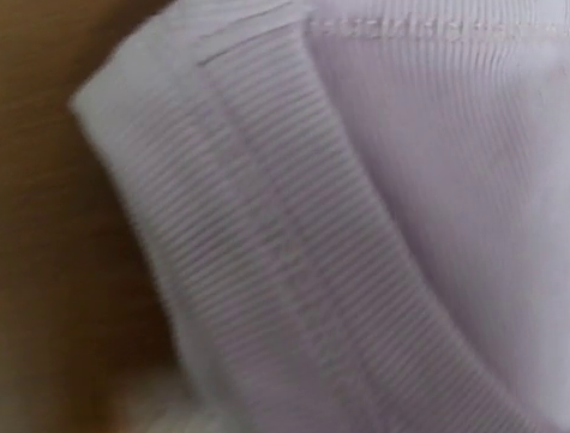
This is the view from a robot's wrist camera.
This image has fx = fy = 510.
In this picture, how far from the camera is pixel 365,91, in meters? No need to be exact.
about 0.10 m
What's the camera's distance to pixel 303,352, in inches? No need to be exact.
about 4 in
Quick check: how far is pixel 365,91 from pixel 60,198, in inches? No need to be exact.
about 3 in
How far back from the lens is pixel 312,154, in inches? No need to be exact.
about 4 in
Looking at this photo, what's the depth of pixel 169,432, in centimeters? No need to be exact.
about 11 cm
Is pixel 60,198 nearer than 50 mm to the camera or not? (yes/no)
no
